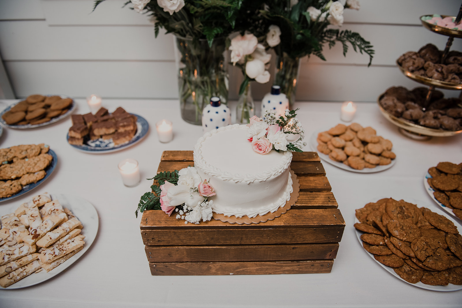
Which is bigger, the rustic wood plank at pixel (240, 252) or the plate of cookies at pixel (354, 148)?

the rustic wood plank

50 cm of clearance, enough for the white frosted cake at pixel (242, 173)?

Yes.

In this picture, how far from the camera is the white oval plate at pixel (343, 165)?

107.1 cm from the camera.

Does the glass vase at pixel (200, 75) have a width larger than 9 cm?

Yes.

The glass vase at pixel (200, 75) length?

Estimated 27.2 cm.

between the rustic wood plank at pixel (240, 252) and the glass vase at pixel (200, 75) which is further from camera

The glass vase, I'd say.

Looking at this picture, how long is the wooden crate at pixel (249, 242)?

Somewhere around 44.3 cm.

